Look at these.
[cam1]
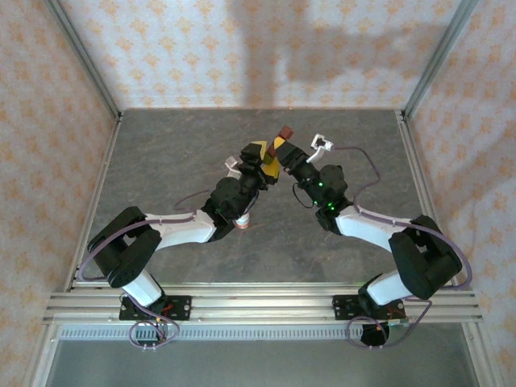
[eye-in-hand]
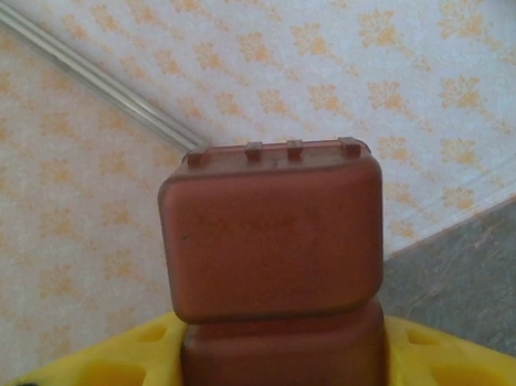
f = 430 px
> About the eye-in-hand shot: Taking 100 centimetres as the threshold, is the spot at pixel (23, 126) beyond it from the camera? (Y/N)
N
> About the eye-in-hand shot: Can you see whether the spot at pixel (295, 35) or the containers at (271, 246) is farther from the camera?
Of the two, the spot at pixel (295, 35) and the containers at (271, 246), the farther is the spot at pixel (295, 35).
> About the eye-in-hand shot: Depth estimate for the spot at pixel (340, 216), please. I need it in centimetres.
The camera is separated from the spot at pixel (340, 216) by 7.4 centimetres.
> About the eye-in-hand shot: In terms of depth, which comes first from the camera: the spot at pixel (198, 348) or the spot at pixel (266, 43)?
Between the spot at pixel (198, 348) and the spot at pixel (266, 43), the one closer to the camera is the spot at pixel (198, 348).
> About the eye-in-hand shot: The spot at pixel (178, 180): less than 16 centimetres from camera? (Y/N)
Y
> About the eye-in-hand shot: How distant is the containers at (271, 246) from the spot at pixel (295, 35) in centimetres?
The real-world distance between the spot at pixel (295, 35) and the containers at (271, 246) is approximately 53.0 centimetres.
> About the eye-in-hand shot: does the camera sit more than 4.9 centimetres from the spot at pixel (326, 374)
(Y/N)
Y
